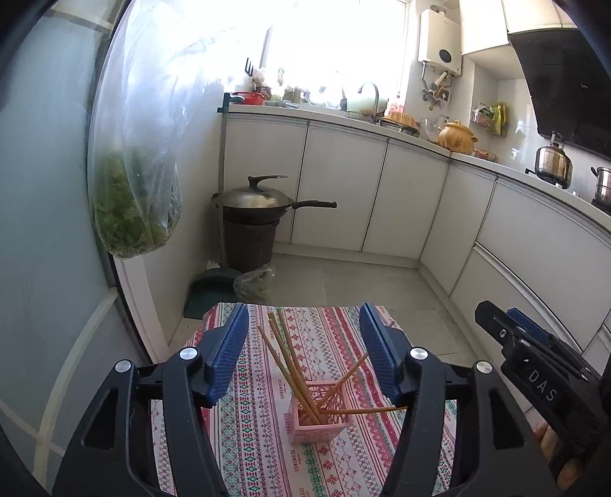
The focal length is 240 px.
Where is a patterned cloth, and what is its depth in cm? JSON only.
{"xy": [329, 333], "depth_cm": 51.2}
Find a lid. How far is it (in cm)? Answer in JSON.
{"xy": [253, 195], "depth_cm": 88.3}
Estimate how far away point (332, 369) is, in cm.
42.2
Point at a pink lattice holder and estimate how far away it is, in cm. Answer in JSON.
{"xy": [300, 434], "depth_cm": 24.7}
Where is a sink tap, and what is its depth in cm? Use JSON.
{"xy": [376, 101], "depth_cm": 125.6}
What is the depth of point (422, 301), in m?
1.13
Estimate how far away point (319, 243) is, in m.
1.29
